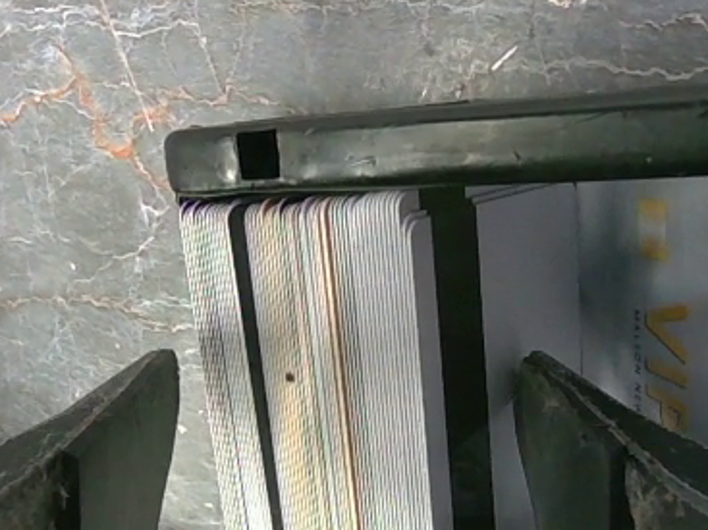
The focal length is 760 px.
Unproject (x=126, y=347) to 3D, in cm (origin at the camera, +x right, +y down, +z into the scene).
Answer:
(-7.2, 2.6, 24.0)

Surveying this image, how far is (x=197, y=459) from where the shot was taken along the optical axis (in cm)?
23.6

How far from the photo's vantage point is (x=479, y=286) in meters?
0.14

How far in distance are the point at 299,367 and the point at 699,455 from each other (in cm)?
7.3

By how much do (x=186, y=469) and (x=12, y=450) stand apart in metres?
0.15

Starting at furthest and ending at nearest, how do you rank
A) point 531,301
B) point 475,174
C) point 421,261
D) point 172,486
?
point 172,486
point 531,301
point 421,261
point 475,174

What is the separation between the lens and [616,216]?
0.488 ft

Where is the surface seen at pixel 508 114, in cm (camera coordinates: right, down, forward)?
(1.9, -1.8, 9.2)

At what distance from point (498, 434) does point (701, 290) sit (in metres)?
0.05

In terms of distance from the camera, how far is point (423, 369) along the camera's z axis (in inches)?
5.20

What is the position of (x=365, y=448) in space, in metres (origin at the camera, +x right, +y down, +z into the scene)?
(0.002, 0.034, 0.141)

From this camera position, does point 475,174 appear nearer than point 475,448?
Yes

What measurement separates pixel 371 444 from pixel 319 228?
0.04 m

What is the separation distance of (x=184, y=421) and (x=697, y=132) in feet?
0.62

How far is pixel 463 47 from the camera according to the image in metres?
0.17

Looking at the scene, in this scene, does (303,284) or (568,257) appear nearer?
(303,284)

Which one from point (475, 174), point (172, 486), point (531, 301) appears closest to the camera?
point (475, 174)

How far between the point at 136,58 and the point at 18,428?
5.77 inches

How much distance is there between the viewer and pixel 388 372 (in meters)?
0.14

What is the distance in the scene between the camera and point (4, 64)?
0.24 meters

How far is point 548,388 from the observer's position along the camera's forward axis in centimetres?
12.3

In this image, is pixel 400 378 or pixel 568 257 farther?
pixel 568 257

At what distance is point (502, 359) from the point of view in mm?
147
